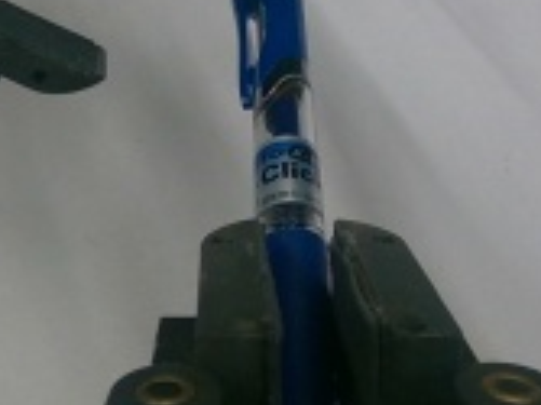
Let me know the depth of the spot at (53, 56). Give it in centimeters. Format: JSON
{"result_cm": 14}
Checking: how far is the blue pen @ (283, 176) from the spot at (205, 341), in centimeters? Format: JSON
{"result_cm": 4}
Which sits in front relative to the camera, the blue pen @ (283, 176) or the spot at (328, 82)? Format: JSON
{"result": "blue pen @ (283, 176)"}
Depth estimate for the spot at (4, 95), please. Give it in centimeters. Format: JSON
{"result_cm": 23}
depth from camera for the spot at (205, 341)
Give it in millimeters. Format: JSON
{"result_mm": 76}
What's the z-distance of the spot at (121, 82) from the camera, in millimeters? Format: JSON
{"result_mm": 228}
